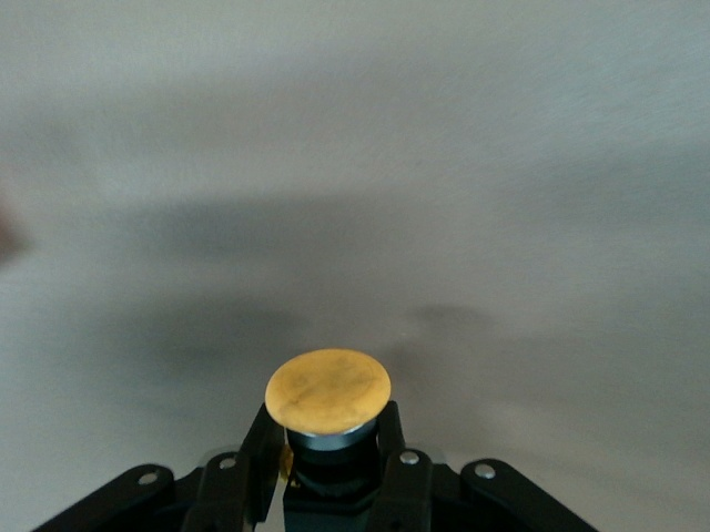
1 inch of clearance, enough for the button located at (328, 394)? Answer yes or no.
no

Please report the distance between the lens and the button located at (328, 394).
It's about 138 millimeters away.

